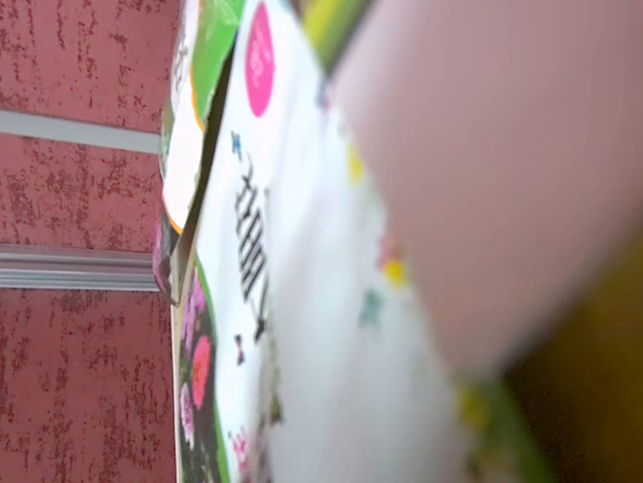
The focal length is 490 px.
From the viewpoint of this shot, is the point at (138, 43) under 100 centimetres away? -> Yep
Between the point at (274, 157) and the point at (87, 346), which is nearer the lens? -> The point at (274, 157)
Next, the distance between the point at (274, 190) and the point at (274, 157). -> 0.5 centimetres
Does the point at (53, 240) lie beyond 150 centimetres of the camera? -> Nope
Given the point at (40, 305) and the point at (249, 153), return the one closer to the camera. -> The point at (249, 153)
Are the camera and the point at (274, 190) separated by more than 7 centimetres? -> Yep
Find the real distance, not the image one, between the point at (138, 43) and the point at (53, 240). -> 27.9 centimetres
